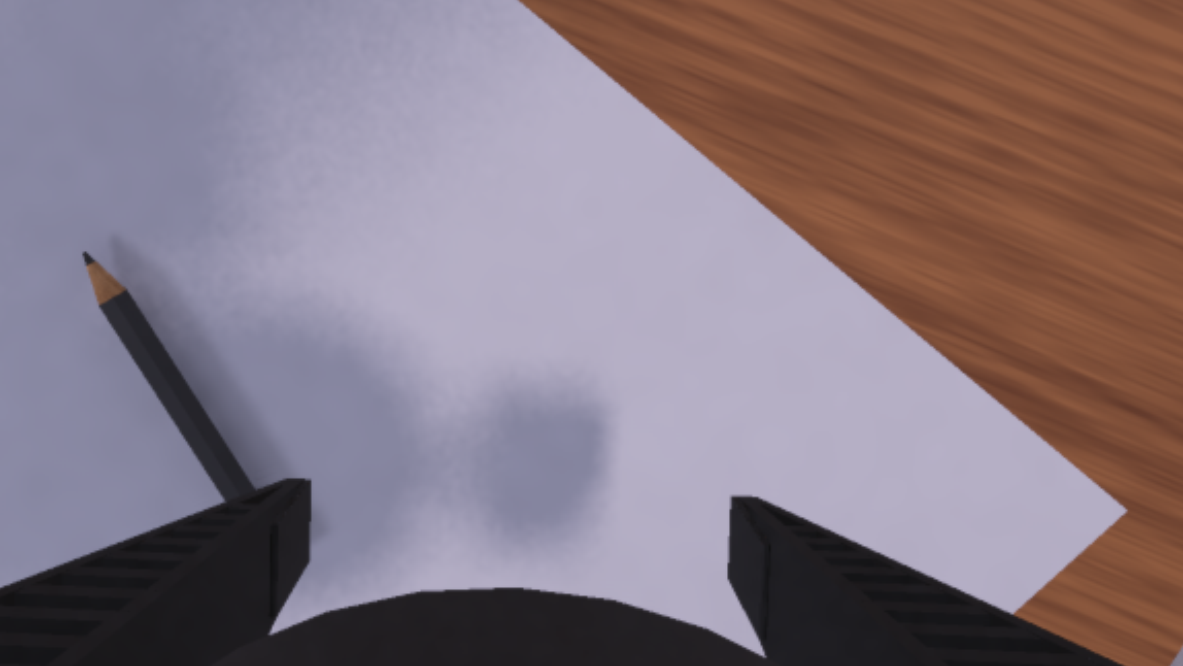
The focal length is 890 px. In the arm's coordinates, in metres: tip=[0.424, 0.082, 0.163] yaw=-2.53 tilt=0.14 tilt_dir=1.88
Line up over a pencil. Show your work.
Pencil: pixel (167, 382)
Spot straight below the gripper: (533, 392)
Gap right in the picture ≈ -0.093 m
Gap up in the picture ≈ 0.000 m
Picture right, in the arm's axes = (cos(yaw), sin(yaw)) = (cos(-2.53), sin(-2.53)) = (-0.819, -0.574)
Picture up, in the arm's axes = (-sin(yaw), cos(yaw)) = (0.574, -0.819)
Move = gap right × picture right + gap up × picture up = -0.093 × (-0.819, -0.574) + 0.000 × (0.574, -0.819) = (0.076, 0.053) m
Goal = tip + move = (0.424, 0.082) + (0.076, 0.053) = (0.500, 0.135) m
Length of the move = √(0.076² + 0.053²) = 0.093 m
Lined up already (within 0.02 m)? 0.093 ≥ 0.02, so no
